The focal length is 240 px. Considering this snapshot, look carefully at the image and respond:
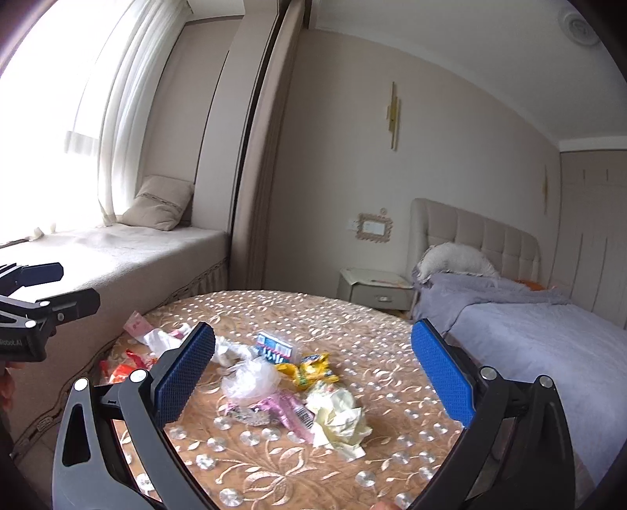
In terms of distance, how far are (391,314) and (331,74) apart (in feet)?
6.092

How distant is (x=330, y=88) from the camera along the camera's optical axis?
60.25 inches

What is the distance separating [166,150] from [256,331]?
1.348 meters

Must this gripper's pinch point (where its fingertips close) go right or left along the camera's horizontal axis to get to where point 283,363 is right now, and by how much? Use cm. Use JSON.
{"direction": "left", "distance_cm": 5.3}

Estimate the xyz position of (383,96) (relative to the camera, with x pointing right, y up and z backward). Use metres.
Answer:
(0.572, 1.300, -1.571)

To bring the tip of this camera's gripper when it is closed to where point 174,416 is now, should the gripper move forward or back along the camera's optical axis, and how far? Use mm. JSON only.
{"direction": "back", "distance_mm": 66}

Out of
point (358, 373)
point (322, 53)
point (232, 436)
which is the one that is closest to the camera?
point (232, 436)

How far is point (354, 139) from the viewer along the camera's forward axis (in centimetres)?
163.2

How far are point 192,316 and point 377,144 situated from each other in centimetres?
170.1

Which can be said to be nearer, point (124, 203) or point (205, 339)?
point (205, 339)

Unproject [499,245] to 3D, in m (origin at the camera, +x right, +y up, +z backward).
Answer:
(1.768, 0.114, -1.783)

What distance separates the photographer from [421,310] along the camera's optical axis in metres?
1.403

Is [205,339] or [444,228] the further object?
[444,228]

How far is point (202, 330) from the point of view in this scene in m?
0.099

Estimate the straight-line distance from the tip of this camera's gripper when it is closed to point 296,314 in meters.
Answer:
0.535

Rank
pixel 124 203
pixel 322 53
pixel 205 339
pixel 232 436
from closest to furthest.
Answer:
pixel 205 339 < pixel 232 436 < pixel 124 203 < pixel 322 53

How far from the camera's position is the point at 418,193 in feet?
5.718

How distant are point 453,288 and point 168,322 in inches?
55.17

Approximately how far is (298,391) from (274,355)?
3.29 inches

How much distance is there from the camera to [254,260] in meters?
1.347

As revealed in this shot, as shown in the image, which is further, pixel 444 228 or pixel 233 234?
pixel 444 228

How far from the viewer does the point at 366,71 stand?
1514 millimetres

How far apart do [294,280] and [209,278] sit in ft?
2.848

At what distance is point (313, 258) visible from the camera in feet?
5.826

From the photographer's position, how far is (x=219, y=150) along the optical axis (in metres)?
1.201

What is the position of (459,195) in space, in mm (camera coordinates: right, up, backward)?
(1266, 543, -1765)

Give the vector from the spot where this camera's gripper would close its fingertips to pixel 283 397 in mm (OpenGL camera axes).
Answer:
(-42, -156, -162)
